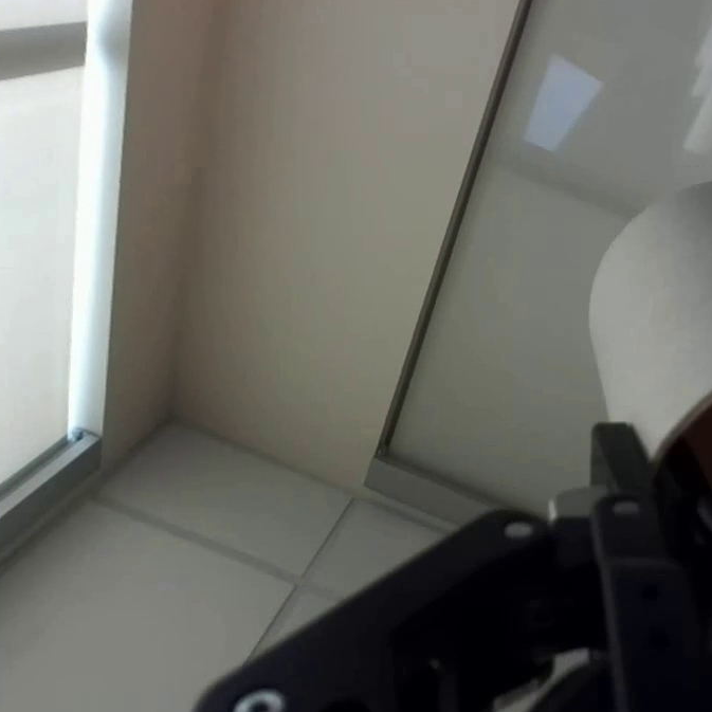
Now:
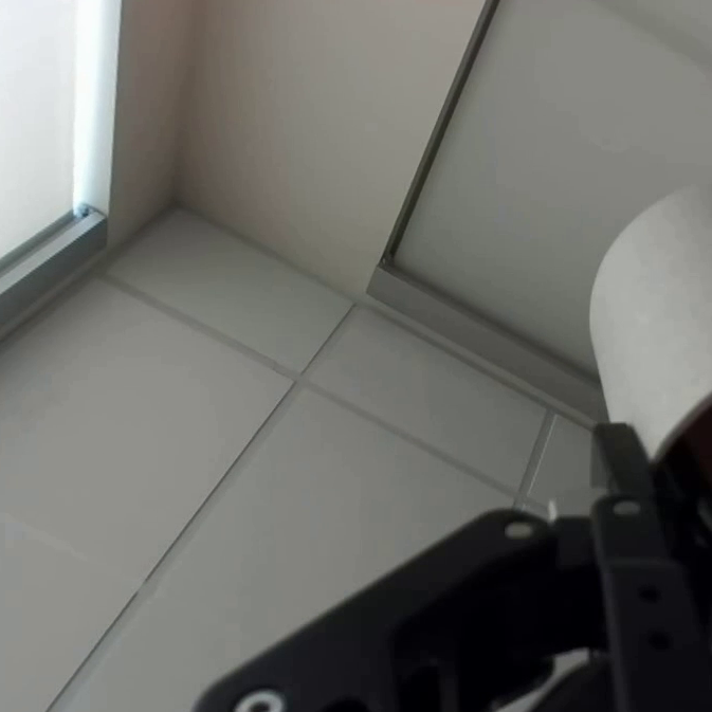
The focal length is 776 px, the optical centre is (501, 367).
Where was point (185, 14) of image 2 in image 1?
[176, 241]
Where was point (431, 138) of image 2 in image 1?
[416, 326]
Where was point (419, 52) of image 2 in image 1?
[398, 249]
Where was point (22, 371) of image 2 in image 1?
[9, 606]
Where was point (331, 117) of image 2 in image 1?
[319, 319]
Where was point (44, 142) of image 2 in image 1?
[40, 371]
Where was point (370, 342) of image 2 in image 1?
[372, 536]
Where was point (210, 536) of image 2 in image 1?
out of view
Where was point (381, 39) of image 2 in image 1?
[361, 242]
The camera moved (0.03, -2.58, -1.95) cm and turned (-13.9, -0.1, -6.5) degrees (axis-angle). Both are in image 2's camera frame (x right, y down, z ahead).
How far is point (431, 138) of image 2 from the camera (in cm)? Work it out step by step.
In image 1: (416, 326)
Lens distortion: small
Without the rotation = (416, 326) rotated by (13.9, 0.1, 6.5) degrees = (430, 121)
Shift in y = 121 - 138 = -17 px
Pixels from centre = 121 - 367 = -246 px
Depth = (focal length · move down - pixels from centre · move ahead) / shift = (776 · (-2.58) - (-246) · (-1.95)) / (-17) = (-2002.08 - 479.7) / (-17) = -2481.78 / (-17) = 146.0 cm
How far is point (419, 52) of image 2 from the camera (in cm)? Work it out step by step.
In image 1: (398, 249)
Lens distortion: small
Without the rotation = (398, 249) rotated by (13.9, 0.1, 6.5) degrees = (418, 33)
Shift in y = 33 - 52 = -19 px
Pixels from centre = 33 - 367 = -334 px
Depth = (focal length · move down - pixels from centre · move ahead) / shift = (776 · (-2.58) - (-334) · (-1.95)) / (-19) = (-2002.08 - 651.3) / (-19) = -2653.38 / (-19) = 139.7 cm
